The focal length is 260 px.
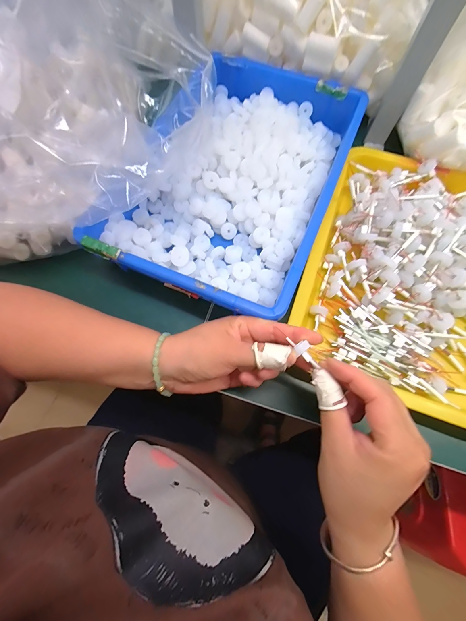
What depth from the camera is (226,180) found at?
0.348m

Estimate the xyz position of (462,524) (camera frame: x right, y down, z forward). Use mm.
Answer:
(409, 381, 470)

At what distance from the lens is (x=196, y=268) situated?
314mm

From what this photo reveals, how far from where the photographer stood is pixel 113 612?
16.6cm

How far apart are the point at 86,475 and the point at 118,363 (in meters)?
0.098

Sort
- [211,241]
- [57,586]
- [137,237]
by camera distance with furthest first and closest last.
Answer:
[211,241] → [137,237] → [57,586]

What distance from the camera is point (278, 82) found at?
1.299 ft

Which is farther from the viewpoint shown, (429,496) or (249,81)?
(429,496)

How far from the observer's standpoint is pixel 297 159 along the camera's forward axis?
13.75 inches

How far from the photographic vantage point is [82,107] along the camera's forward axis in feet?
1.134

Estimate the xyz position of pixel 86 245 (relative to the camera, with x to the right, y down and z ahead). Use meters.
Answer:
(-0.156, -0.070, 0.282)

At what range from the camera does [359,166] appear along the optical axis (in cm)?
36.8

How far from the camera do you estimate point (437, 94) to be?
1.075 ft

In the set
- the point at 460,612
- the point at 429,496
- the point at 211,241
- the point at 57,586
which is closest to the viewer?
the point at 57,586

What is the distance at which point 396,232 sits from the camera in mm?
298

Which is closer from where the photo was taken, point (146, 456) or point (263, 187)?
point (146, 456)

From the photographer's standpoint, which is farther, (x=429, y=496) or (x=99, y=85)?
(x=429, y=496)

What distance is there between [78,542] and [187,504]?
9.3 cm

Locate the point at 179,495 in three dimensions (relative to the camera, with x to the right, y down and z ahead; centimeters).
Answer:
(-4.9, 16.8, 23.9)

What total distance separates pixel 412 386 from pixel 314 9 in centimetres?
46.9

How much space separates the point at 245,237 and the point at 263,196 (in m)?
0.055

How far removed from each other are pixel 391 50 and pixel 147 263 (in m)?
0.419

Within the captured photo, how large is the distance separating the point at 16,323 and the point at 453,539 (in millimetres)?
745
